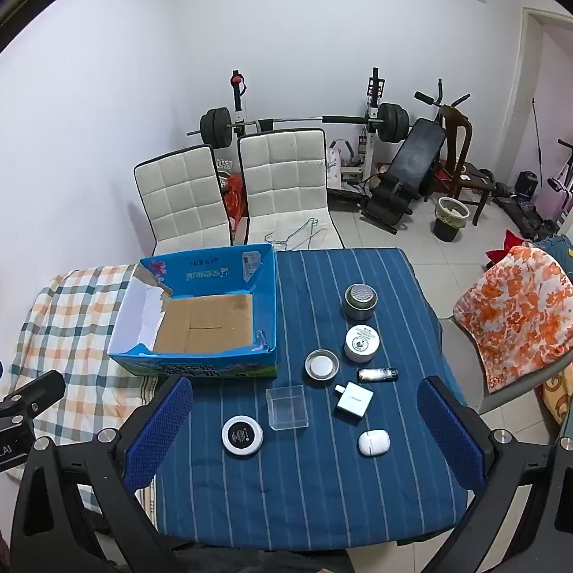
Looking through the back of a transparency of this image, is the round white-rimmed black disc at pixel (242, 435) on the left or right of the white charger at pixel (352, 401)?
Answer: Right.
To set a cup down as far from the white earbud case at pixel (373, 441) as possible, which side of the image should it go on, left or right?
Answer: Left.
